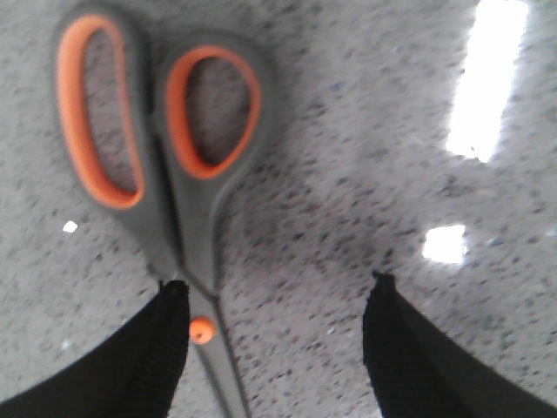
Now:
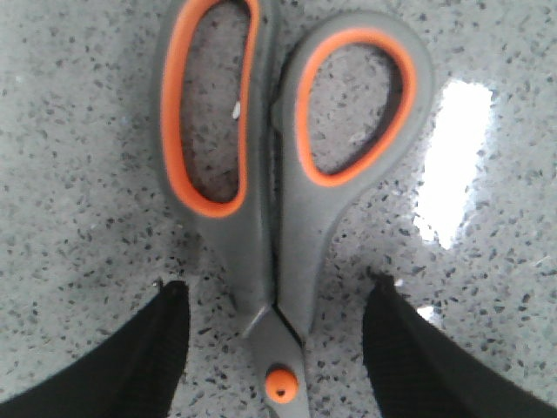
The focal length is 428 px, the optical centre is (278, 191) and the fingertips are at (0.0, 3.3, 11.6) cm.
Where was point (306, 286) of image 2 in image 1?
[206, 256]
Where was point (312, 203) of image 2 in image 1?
[197, 192]
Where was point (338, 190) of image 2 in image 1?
[216, 180]
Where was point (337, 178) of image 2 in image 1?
[214, 170]
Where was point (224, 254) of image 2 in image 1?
[138, 236]
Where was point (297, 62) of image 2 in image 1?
[160, 79]
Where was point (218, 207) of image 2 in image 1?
[127, 199]
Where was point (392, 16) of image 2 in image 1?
[237, 32]
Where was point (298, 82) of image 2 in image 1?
[165, 95]
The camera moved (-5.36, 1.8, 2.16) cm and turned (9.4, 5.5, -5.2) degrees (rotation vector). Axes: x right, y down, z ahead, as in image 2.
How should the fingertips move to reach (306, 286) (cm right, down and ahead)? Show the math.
Same point in image 1: (206, 256)
Lens distortion: small
With the camera's turn undone = (206, 256) rotated by (-9.4, -5.5, 5.2) degrees = (150, 323)
Disparity in x = 150 - 306 = -156 px
Pixels from centre = 150 - 278 = -128 px
Depth = (focal length * move right - pixels from centre * move ahead) / disparity = (428 * (-5.36) - (-128) * 2.16) / (-156) = (-2294.08 - (-276.48)) / (-156) = -2017.6 / (-156) = 12.9 cm
Right of the camera = (x - centre x) * depth / focal length = (306 - 278) * 12.9 / 428 = 0.8 cm
Down from the camera = (y - centre y) * depth / focal length = (286 - 191) * 12.9 / 428 = 2.9 cm
From the fingertips = (right, down, depth) - fingertips = (0.8, 2.9, 12.9) - (0.0, 3.3, 11.6) = (0.8, -0.4, 1.3) cm
Between the fingers? maybe
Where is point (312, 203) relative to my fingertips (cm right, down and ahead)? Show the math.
Same point in image 1: (197, 192)
Lens distortion: small
With the camera's turn undone = (197, 192) rotated by (-9.4, -5.5, 5.2) degrees = (149, 254)
Disparity in x = 149 - 312 = -163 px
Pixels from centre = 149 - 278 = -129 px
Depth = (focal length * move right - pixels from centre * move ahead) / disparity = (428 * (-5.36) - (-129) * 2.16) / (-163) = (-2294.08 - (-278.64)) / (-163) = -2015.44 / (-163) = 12.4 cm
Right of the camera = (x - centre x) * depth / focal length = (312 - 278) * 12.4 / 428 = 1.0 cm
Down from the camera = (y - centre y) * depth / focal length = (203 - 191) * 12.4 / 428 = 0.3 cm
From the fingertips = (right, down, depth) - fingertips = (1.0, 0.3, 12.4) - (0.0, 3.3, 11.6) = (1.0, -3.0, 0.8) cm
Between the fingers? no
